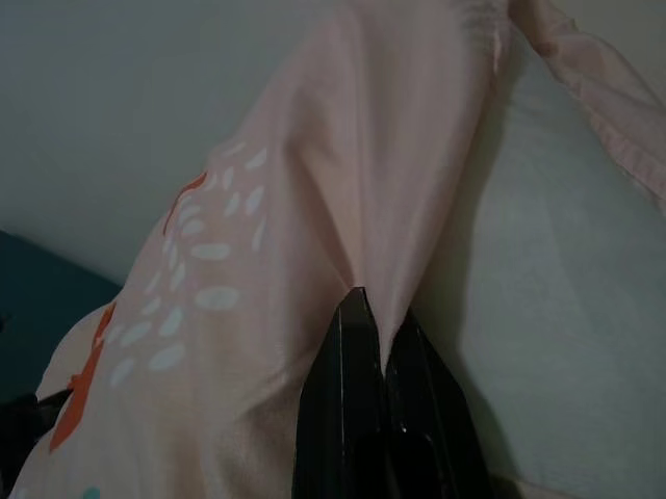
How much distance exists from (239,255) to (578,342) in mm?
98

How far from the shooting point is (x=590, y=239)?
92 millimetres

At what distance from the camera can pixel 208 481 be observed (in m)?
0.085

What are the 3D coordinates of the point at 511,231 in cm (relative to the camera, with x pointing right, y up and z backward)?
(4.1, 0.3, -9.9)

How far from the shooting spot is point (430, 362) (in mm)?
79

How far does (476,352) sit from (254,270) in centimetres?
6.7

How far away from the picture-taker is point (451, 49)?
0.419ft

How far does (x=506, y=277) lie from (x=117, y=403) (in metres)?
0.125

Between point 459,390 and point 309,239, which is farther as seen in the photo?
point 309,239

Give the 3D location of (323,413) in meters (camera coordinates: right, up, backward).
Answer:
(-0.002, -0.028, -0.071)

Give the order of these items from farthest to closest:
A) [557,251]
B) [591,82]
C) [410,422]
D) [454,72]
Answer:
[591,82] > [454,72] > [557,251] > [410,422]

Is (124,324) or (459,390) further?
(124,324)

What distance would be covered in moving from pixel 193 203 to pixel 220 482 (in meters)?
0.140

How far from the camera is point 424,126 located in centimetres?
11.6

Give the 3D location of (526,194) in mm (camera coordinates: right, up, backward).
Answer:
(46, 12, -102)

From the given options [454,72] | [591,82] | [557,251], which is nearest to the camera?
[557,251]

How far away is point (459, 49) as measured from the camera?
12.5cm

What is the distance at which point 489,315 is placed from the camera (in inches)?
3.61

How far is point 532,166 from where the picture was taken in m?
0.106

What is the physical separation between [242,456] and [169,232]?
147mm

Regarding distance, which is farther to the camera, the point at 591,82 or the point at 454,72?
the point at 591,82

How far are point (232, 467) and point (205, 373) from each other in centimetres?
2.8

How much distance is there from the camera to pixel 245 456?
8.5 centimetres
